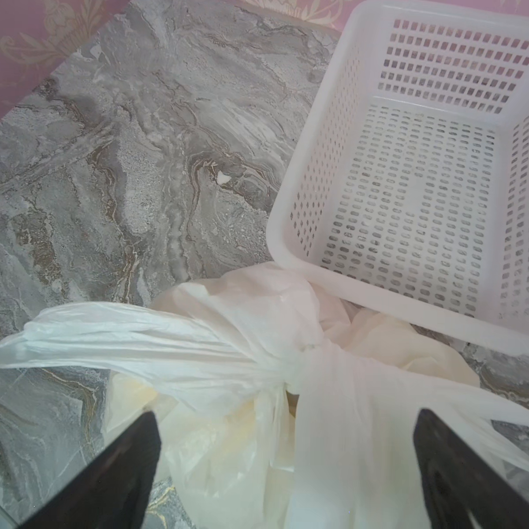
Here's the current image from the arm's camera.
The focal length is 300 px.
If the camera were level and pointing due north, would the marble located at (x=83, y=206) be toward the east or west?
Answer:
west
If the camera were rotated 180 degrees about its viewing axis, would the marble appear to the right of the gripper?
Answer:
yes
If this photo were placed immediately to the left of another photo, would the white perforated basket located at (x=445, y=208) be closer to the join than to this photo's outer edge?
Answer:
yes
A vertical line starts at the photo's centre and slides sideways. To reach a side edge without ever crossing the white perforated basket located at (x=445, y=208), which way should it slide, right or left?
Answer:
left
